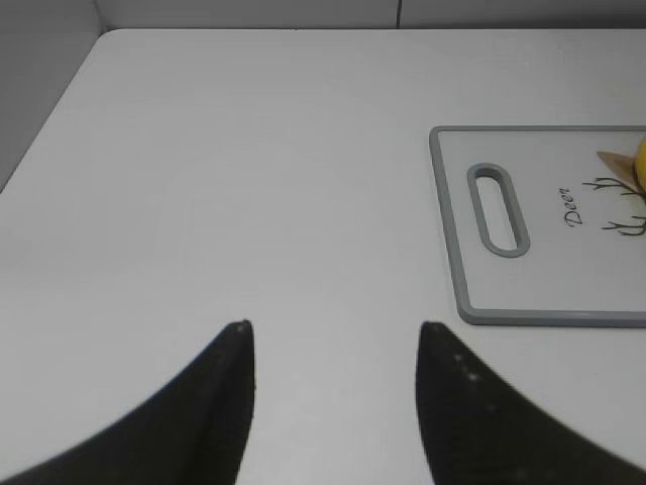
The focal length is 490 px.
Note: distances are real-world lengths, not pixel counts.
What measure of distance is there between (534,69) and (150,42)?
0.48m

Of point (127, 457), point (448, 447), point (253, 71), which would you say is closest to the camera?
point (127, 457)

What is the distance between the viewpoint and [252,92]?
0.57m

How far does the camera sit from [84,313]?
39.0 cm

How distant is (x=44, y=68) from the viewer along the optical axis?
54.4 cm

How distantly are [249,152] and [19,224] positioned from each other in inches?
8.63

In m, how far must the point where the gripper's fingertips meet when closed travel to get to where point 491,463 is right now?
0.05

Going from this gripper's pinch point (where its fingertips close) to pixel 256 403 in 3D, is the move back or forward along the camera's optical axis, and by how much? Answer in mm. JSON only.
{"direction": "forward", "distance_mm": 221}

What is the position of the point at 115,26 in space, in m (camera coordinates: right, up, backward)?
(-0.283, 0.269, -0.674)

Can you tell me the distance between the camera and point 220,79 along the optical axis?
0.59 meters

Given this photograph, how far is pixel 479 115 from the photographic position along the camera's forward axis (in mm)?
539

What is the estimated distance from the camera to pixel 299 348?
0.37 m

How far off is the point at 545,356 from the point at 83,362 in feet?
1.10

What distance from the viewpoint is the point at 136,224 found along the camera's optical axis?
0.45 metres

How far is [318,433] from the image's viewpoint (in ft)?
1.07

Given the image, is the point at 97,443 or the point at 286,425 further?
the point at 286,425

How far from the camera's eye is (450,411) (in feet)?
0.30

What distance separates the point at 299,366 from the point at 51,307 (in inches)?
8.01

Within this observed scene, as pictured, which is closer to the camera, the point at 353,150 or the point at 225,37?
the point at 353,150

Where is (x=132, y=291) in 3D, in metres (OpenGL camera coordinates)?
(-0.156, -0.052, -0.402)

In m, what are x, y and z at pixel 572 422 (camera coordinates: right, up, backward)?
(0.163, -0.129, -0.330)

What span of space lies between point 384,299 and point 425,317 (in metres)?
0.04

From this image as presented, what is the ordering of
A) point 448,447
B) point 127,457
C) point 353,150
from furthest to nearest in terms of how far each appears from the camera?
point 353,150 → point 448,447 → point 127,457

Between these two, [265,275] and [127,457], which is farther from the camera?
[265,275]

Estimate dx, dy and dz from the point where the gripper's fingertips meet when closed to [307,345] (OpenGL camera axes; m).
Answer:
(-0.016, -0.055, -0.248)

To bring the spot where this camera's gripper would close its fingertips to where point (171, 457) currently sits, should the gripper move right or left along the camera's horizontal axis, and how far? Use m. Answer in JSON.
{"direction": "left", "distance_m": 0.023}

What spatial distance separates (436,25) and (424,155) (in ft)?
0.85
